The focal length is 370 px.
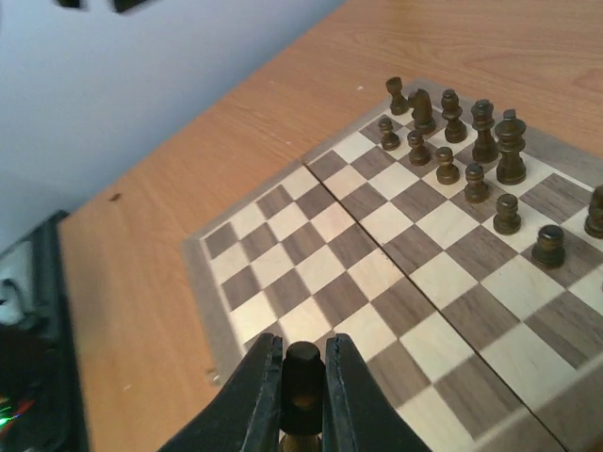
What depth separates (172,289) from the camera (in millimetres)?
358

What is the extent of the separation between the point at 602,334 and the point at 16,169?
2.244 feet

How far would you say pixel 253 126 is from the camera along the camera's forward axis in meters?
0.485

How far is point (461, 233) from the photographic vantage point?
0.240 metres

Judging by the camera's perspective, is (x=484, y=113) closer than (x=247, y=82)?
Yes

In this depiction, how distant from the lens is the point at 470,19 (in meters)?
0.430

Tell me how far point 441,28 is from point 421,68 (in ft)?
0.257

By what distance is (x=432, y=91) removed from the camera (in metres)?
0.340

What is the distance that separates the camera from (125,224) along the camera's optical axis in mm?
468

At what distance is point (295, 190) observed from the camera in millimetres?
333

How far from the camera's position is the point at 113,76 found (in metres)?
0.544

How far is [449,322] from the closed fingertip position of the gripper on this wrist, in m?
0.143

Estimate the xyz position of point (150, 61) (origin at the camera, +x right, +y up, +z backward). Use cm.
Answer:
(-23.0, 24.9, -55.9)

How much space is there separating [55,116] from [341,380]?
0.618 metres

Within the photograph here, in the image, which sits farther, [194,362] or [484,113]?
[194,362]

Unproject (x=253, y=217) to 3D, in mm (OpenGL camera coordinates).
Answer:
(-43, 6, -334)

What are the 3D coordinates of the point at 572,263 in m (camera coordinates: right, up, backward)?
(0.150, -0.022, -0.201)

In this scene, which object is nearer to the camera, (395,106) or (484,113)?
(484,113)

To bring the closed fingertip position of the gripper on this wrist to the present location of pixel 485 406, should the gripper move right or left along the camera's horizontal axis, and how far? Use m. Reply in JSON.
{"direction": "right", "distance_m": 0.089}

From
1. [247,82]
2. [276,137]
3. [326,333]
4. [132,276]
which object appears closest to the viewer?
[326,333]

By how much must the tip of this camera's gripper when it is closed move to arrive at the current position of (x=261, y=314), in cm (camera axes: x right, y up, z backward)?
(-3.0, -3.3, -17.2)

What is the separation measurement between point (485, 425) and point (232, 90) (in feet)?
1.794

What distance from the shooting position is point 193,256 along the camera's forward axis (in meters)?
0.338

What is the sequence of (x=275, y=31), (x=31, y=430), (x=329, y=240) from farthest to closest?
(x=275, y=31) → (x=31, y=430) → (x=329, y=240)

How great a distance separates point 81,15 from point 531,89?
0.552 m

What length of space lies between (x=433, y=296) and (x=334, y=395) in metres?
0.176

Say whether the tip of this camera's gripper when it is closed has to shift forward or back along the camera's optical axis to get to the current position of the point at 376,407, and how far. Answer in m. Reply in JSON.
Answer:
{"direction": "back", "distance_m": 0.037}
